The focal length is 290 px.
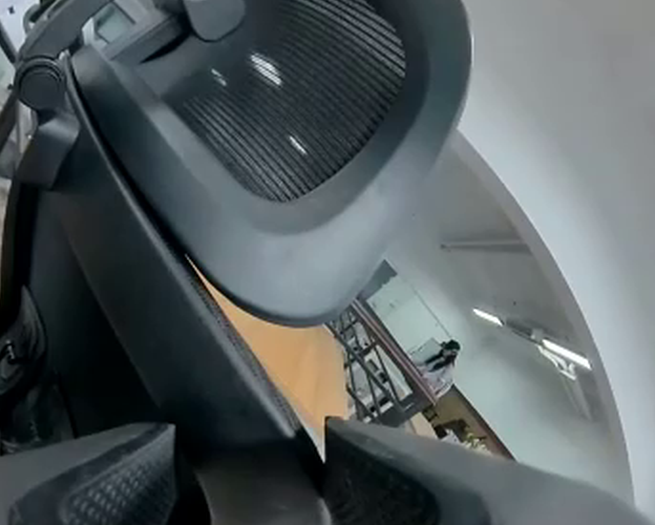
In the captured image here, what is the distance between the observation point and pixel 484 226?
5183mm

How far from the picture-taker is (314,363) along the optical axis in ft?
3.759

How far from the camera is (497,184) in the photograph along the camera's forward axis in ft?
6.193

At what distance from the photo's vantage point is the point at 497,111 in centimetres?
184.9

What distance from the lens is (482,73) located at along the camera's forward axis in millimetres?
1846

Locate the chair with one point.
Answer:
(310, 73)

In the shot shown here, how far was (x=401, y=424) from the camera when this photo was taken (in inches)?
71.42
